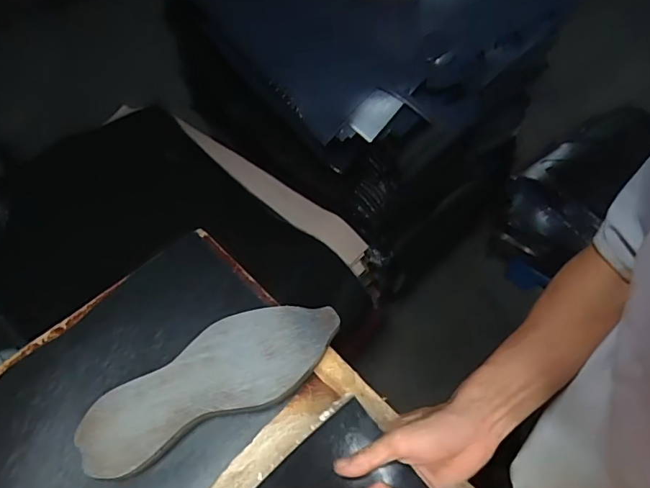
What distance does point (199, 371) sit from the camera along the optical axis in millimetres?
538

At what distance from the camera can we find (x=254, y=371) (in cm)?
53.6

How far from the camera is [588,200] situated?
4.489ft

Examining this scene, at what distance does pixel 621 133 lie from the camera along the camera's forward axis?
1477 millimetres

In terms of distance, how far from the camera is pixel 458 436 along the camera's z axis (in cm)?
39.8

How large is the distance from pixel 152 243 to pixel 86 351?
1.158 metres

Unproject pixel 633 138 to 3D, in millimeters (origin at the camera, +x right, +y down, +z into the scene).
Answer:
(929, -318, 1418)

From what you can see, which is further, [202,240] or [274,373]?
[202,240]

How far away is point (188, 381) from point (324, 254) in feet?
1.911

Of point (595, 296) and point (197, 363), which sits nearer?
point (595, 296)

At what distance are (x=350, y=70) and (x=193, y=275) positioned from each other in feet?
2.316

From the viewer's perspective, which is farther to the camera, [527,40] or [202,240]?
[527,40]

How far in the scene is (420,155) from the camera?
3.430ft

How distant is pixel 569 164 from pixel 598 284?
1201 mm

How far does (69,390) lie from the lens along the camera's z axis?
0.565 metres

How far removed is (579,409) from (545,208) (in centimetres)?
110.1

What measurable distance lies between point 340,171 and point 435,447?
0.686 meters

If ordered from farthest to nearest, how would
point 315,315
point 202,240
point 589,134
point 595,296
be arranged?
point 589,134 → point 202,240 → point 315,315 → point 595,296

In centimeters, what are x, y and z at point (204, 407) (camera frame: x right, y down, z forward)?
(-13.4, 18.2, 51.4)

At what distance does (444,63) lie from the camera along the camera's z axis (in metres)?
0.801

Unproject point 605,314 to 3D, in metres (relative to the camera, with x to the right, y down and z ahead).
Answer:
(0.256, 0.065, 0.431)

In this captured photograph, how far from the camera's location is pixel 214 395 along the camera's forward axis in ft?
1.712

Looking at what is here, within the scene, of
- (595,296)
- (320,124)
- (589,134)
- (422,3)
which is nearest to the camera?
(595,296)
